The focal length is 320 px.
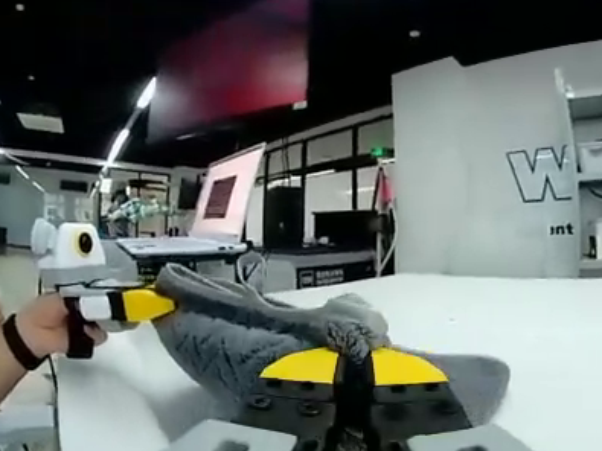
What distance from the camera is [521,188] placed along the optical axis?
7.286 feet

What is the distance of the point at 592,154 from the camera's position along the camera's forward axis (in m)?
1.433

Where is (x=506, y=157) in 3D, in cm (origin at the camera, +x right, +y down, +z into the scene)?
(174.8, -56.3, 230.9)

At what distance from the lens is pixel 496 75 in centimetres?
233.5

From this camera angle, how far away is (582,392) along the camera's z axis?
0.187m

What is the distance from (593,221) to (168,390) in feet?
8.094

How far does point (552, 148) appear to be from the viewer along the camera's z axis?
1.995 meters

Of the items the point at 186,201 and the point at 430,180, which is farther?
the point at 186,201

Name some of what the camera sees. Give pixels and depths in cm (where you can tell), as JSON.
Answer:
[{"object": "laptop", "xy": [221, 220], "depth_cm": 80.1}, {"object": "towel", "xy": [244, 331]}]

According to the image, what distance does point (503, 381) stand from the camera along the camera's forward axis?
0.758ft

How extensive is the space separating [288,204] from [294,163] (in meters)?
2.239

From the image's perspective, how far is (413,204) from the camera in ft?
9.115

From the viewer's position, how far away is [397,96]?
293.5cm

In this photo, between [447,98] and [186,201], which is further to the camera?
[186,201]

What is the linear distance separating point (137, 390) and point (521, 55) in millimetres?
3319

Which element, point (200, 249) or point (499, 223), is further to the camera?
point (499, 223)

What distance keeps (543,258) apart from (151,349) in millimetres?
1239

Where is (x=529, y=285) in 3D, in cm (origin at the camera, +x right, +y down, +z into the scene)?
(66.7, 19.6, 77.1)
